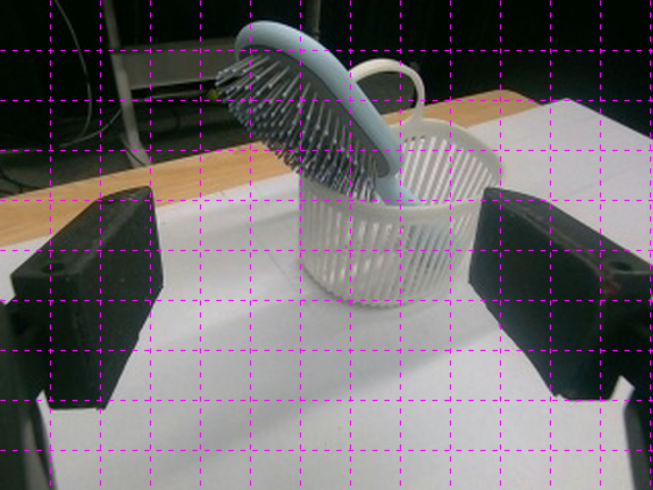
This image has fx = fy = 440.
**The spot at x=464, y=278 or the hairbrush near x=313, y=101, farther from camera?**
The spot at x=464, y=278

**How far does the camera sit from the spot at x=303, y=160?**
~24.0 cm

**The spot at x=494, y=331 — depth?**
~31.9 cm

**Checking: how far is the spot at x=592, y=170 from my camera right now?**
~50.9 cm

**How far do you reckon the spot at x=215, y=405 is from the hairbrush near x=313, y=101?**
~17.4 cm

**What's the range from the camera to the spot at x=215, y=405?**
~24.9 cm

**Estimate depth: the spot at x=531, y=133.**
~56.2 cm

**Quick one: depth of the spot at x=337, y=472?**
~23.1 cm

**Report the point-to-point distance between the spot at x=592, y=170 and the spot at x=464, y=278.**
~26.6 cm

